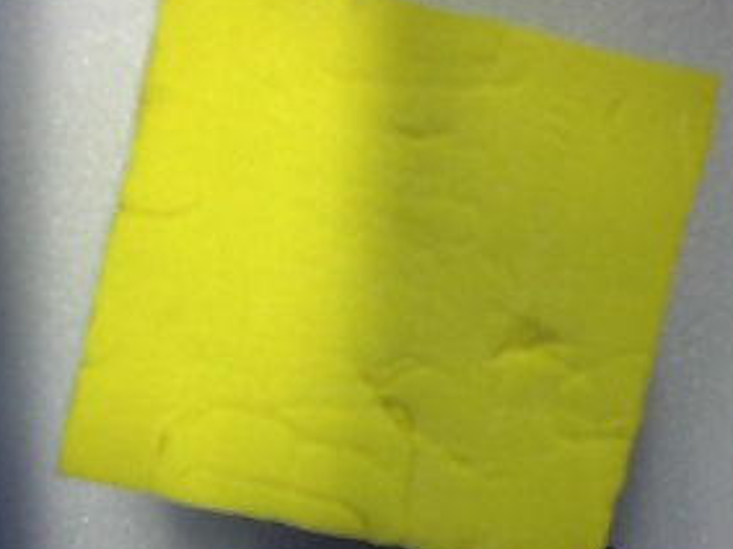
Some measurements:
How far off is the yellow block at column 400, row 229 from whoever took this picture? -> 13 cm, roughly.
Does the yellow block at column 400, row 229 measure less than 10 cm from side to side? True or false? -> true
